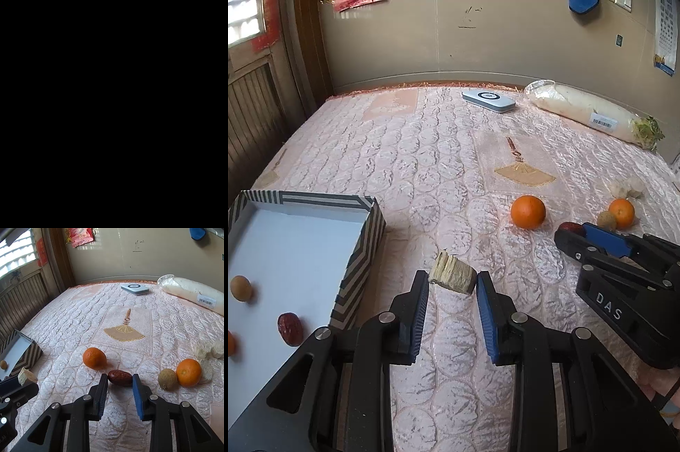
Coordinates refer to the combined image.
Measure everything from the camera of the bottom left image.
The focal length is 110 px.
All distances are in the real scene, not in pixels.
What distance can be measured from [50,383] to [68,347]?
72mm

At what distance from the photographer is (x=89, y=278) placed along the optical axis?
0.651 m

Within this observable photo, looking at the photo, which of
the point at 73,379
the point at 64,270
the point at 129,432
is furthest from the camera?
the point at 64,270

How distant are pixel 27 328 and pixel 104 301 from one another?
30.6 centimetres

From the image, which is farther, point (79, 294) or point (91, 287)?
point (91, 287)

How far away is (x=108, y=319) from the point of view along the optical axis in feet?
0.746

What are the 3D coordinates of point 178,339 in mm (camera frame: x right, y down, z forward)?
(113, -3, 157)

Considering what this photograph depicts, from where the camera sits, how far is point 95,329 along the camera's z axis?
0.689ft

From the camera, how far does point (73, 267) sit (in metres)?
0.606

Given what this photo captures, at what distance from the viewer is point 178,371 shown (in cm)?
10.0

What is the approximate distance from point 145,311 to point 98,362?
0.166m

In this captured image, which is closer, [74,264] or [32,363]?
[32,363]

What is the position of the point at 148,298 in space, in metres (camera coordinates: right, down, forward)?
(0.102, -0.119, 0.273)

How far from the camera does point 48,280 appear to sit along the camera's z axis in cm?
50.9

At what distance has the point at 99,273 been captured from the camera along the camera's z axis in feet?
1.999

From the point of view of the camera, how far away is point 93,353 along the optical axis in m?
0.129

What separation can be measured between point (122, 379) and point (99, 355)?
0.040 meters
